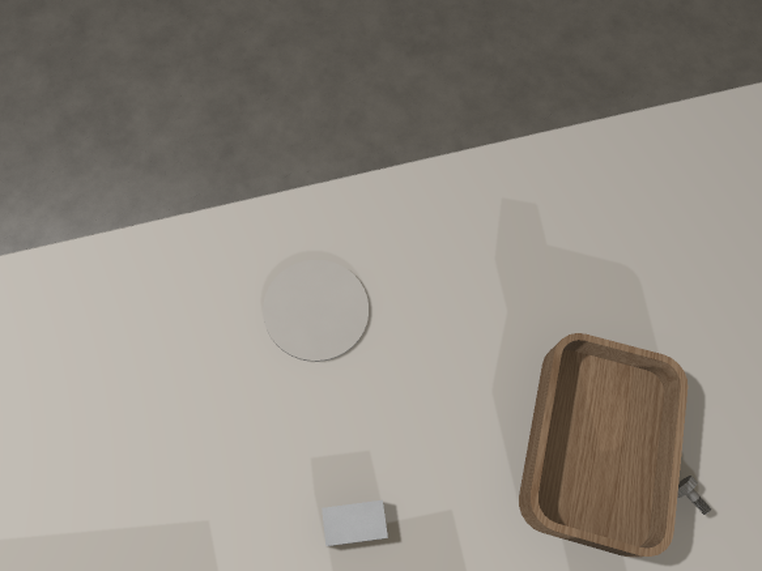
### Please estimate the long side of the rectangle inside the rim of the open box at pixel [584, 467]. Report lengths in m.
0.142

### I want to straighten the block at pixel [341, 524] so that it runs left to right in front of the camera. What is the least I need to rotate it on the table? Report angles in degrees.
8

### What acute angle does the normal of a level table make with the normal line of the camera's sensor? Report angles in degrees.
21

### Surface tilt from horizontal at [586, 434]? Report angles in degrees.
0

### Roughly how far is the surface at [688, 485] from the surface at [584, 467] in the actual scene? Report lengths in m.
0.075

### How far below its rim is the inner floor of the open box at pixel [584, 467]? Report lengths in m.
0.030

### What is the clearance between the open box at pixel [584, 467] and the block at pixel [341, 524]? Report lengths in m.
0.105

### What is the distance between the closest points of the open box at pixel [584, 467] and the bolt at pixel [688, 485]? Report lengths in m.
0.008

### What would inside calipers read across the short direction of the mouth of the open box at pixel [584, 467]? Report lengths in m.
0.093

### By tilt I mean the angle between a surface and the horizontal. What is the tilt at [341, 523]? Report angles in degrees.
0

